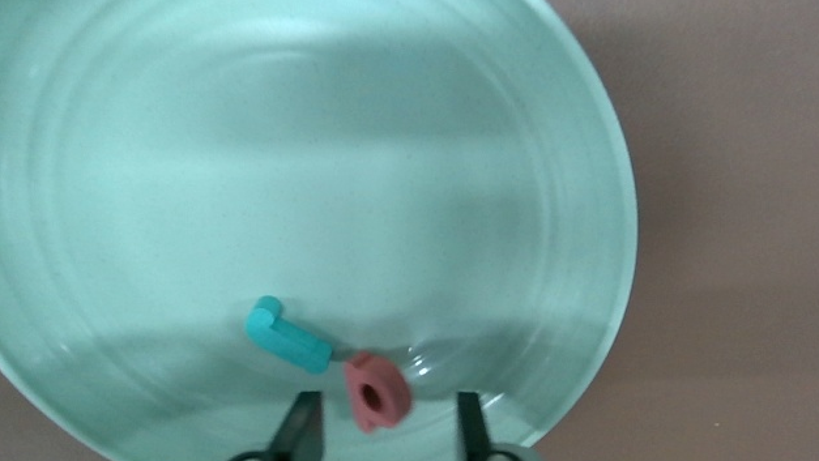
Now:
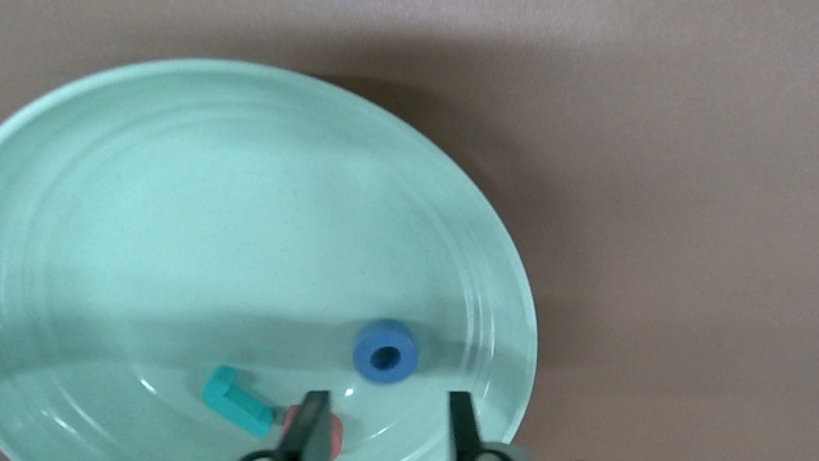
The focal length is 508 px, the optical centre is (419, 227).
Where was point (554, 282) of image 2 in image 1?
[642, 137]
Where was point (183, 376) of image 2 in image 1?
[222, 313]
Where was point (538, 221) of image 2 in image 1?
[614, 57]
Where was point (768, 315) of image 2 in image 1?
out of view
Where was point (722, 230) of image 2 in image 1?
out of view
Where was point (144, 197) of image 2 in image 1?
[144, 96]
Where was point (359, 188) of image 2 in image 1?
[390, 42]
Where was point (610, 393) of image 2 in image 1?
[727, 275]
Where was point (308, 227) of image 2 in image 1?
[337, 105]
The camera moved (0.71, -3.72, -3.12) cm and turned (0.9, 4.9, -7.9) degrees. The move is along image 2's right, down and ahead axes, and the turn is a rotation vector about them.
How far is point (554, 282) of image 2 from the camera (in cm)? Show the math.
Match in image 1: (642, 137)
Lens distortion: small
Corrected for the turn = (642, 137) rotated by (-0.9, -4.9, 7.9) degrees = (601, 175)
Parallax in y = 175 - 282 = -107 px
Pixels from centre = 175 - 227 = -52 px
Depth = (focal length × move down - pixels from centre × move ahead) / parallax = (508 × (-3.72) - (-52) × (-3.12)) / (-107) = (-1889.76 - 162.24) / (-107) = -2052 / (-107) = 19.2 cm
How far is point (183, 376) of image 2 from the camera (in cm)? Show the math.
Match in image 1: (222, 313)
Lens distortion: small
Corrected for the turn = (222, 313) rotated by (-0.9, -4.9, 7.9) degrees = (159, 293)
Parallax in y = 293 - 376 = -83 px
Pixels from centre = 293 - 227 = 66 px
Depth = (focal length × move down - pixels from centre × move ahead) / parallax = (508 × (-3.72) - 66 × (-3.12)) / (-83) = (-1889.76 - (-205.92)) / (-83) = -1683.84 / (-83) = 20.3 cm
